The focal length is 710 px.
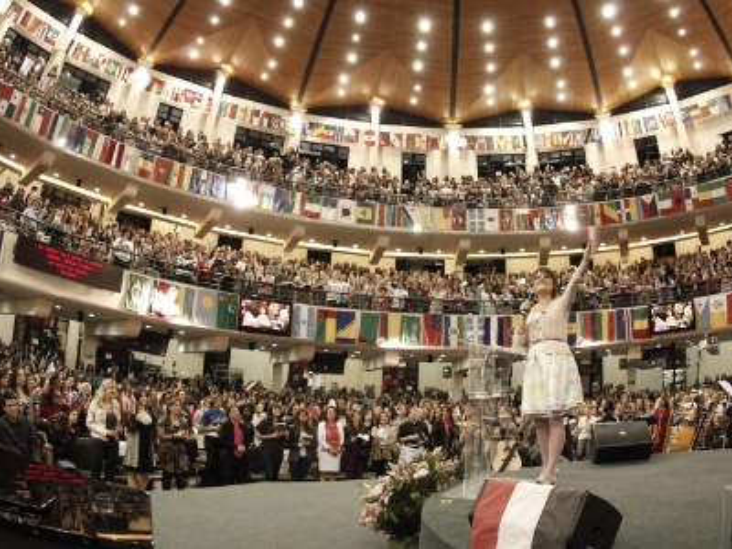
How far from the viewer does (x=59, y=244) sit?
17320 millimetres

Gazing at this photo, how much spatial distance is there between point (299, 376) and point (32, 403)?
643 inches

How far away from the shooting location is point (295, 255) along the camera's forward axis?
90.2 feet

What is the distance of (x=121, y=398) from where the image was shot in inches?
451

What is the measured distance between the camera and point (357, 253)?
28.2m

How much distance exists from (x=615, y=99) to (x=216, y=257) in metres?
16.8

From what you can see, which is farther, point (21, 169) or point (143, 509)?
point (21, 169)

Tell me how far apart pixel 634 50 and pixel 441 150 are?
7.97 meters

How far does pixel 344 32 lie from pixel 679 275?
13862 millimetres

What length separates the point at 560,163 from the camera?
2862cm

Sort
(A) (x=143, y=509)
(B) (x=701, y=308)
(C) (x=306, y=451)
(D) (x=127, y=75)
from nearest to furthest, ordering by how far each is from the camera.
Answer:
(A) (x=143, y=509) < (C) (x=306, y=451) < (B) (x=701, y=308) < (D) (x=127, y=75)

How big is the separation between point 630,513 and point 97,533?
3.83m

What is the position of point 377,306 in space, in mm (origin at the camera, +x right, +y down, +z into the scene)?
(375, 1021, 22678)

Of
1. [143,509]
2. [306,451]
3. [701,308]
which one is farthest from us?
[701,308]

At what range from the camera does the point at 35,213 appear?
17111mm

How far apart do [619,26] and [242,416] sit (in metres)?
20.2

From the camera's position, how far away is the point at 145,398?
9.68m

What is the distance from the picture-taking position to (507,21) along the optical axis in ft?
80.6

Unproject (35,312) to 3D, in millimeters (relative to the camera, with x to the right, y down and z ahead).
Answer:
(-8052, 915, 17250)

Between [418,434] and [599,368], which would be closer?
[418,434]

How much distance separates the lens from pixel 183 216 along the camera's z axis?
24.3 meters

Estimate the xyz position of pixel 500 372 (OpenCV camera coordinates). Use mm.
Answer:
(1106, 806, 5869)

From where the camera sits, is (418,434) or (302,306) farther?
(302,306)
